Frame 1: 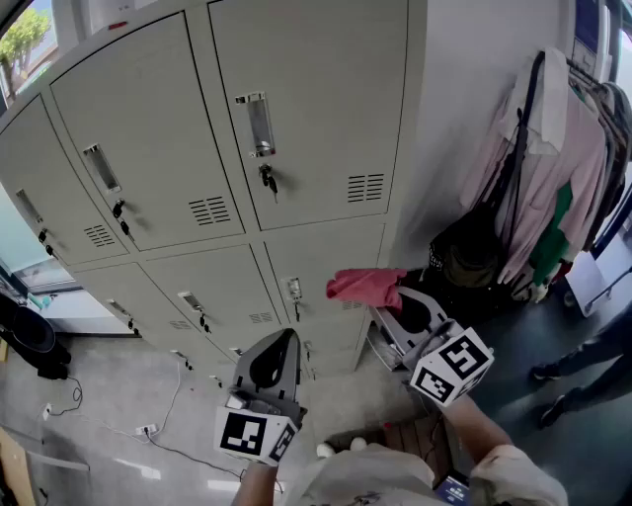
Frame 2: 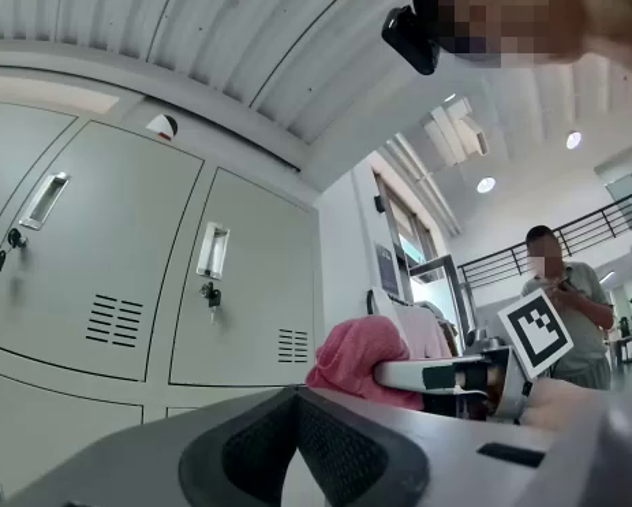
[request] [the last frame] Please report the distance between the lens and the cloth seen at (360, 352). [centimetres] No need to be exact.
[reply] The picture puts the cloth seen at (360, 352) at a depth of 17 cm.
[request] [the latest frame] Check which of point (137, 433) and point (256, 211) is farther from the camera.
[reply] Measured from the camera, the farther of point (137, 433) and point (256, 211) is point (256, 211).
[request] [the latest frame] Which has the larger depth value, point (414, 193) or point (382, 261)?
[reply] Depth comparison of point (414, 193) and point (382, 261): the farther is point (414, 193).
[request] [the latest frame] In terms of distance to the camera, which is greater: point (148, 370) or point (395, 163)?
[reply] Between point (148, 370) and point (395, 163), the one lying at greater depth is point (395, 163).
